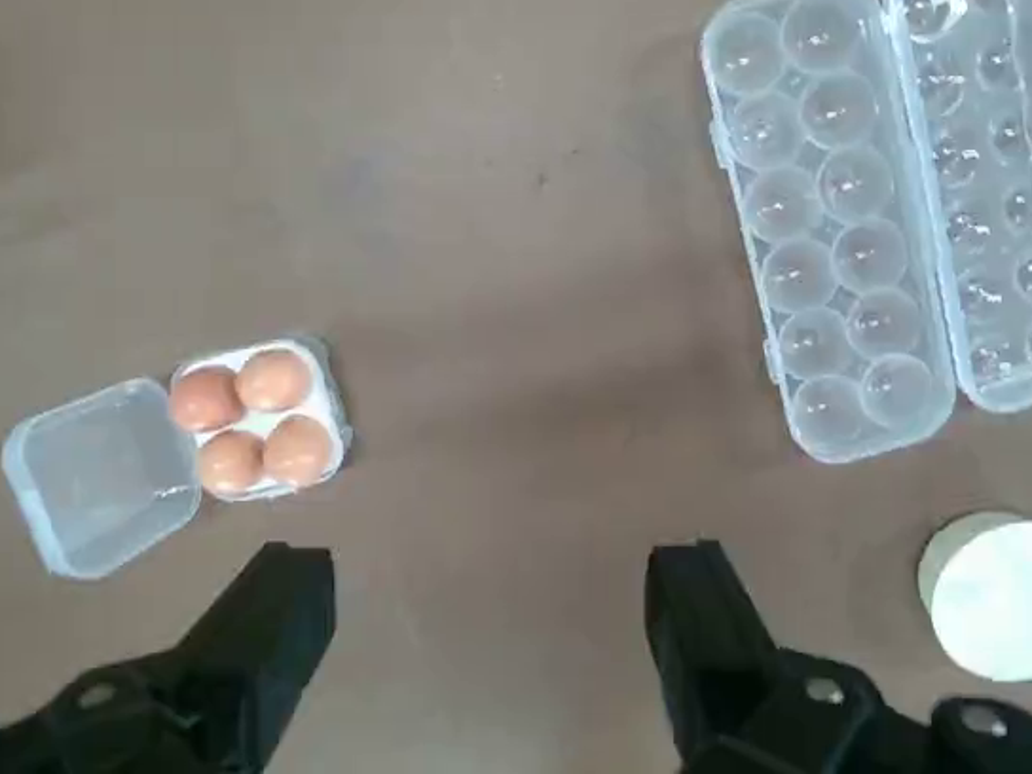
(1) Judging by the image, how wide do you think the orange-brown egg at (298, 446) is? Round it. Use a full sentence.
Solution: The orange-brown egg at (298, 446) has a width of 4 cm.
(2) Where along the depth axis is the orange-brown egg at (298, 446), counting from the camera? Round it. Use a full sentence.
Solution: The camera sees the orange-brown egg at (298, 446) at a depth of 48 cm.
